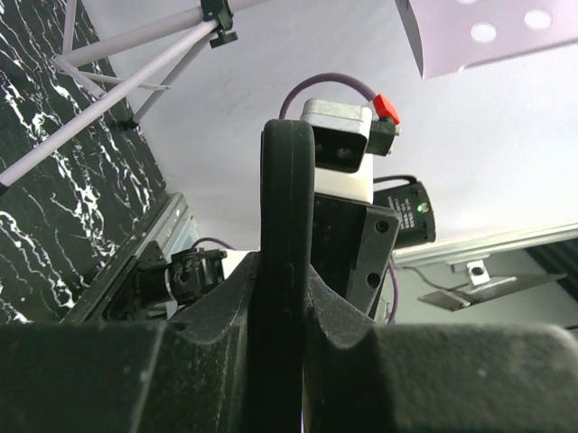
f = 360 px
Comparing point x=265, y=60 and point x=310, y=147, the smaller distance from the camera belongs to point x=310, y=147.
Point x=310, y=147 and point x=278, y=23 are 24.4 in apart.
The real-world distance between point x=41, y=389 and point x=170, y=111 is approximately 29.4 in.
From where the picture was taken, point x=457, y=111 is about 27.1 in away.
